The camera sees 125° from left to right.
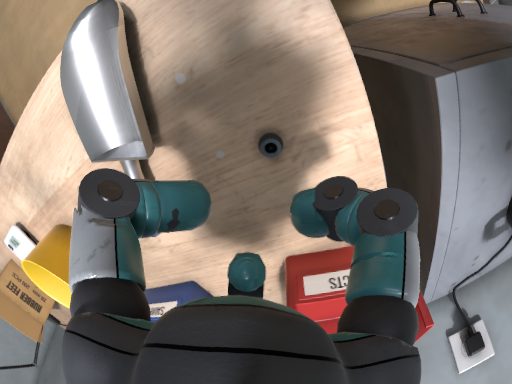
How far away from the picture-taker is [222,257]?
28.4 centimetres

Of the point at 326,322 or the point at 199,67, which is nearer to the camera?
the point at 199,67

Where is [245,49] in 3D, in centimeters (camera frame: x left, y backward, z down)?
(0.7, -14.5, -10.1)

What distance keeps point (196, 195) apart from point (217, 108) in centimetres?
10.2

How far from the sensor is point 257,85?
0.531 ft

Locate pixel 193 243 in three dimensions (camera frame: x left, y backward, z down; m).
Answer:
(0.075, -0.270, 0.062)

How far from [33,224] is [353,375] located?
0.48 m

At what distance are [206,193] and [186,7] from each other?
13.6 centimetres

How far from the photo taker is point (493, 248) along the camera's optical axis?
25.7cm

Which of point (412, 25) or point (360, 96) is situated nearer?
point (360, 96)

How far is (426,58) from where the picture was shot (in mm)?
161

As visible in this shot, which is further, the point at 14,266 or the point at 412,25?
the point at 14,266

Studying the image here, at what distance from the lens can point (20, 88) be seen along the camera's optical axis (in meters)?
0.87

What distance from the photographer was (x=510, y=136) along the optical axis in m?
0.14

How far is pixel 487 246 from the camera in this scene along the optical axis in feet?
0.82

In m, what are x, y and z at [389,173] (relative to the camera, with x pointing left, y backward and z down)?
(-0.238, -0.372, -0.033)

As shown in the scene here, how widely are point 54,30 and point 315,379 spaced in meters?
1.57

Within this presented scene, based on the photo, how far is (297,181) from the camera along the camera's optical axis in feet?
0.70

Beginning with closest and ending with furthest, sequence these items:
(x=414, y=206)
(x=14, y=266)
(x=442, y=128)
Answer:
(x=414, y=206)
(x=442, y=128)
(x=14, y=266)

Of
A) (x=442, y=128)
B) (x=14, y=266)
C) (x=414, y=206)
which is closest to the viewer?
(x=414, y=206)

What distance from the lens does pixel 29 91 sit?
893 mm

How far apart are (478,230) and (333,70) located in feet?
1.01

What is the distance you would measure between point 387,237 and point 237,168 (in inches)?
6.15
